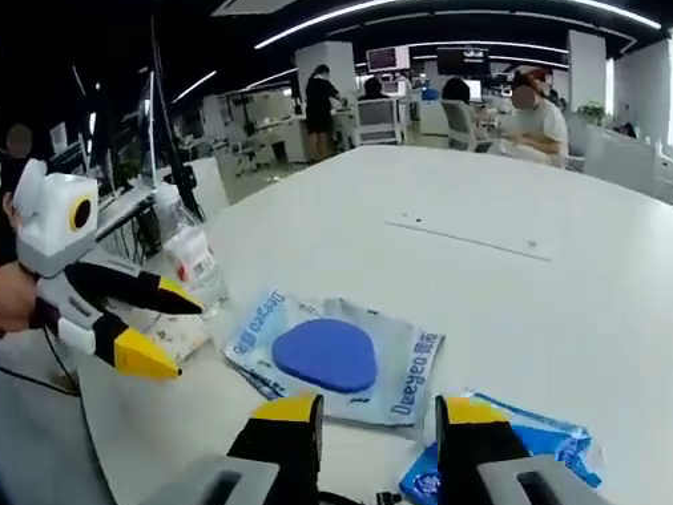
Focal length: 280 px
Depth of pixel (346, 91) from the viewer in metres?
About 4.934 meters.

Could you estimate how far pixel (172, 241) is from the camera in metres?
The camera is 0.291 meters from pixel (172, 241).

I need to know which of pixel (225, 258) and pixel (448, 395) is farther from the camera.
It's pixel (225, 258).

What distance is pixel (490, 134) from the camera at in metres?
It's roughly 1.805 meters from the lens.

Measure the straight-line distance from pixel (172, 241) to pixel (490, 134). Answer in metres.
The distance is about 2.228 meters.

